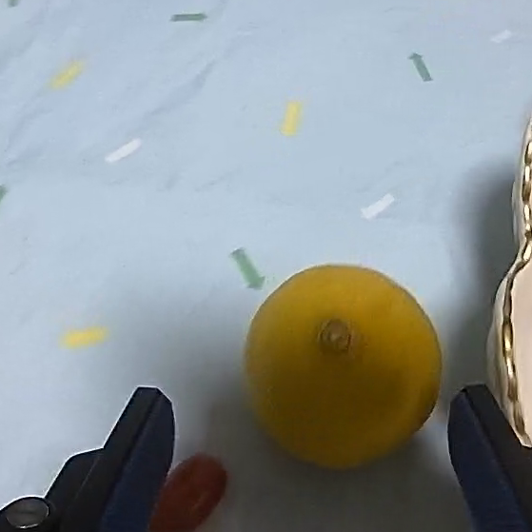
Moving sideways, through which edge could the light blue cloth at (146, 70) leave the frame only after the longer trip: left or right?
right
Is the light blue cloth at (146, 70) closer to the image's right edge than to its left edge?
no
